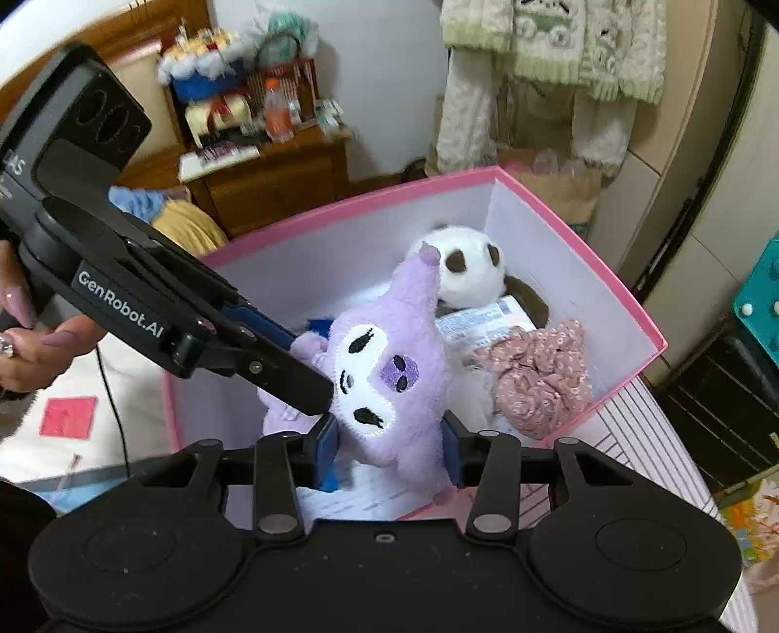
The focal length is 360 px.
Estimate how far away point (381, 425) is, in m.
0.143
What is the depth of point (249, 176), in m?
0.803
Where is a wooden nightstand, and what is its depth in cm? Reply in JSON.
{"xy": [301, 174], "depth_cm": 85.5}
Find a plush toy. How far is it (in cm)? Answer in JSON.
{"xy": [474, 280], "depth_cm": 26.1}
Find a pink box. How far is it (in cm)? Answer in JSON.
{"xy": [323, 260], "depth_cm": 26.9}
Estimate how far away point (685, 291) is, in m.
0.695
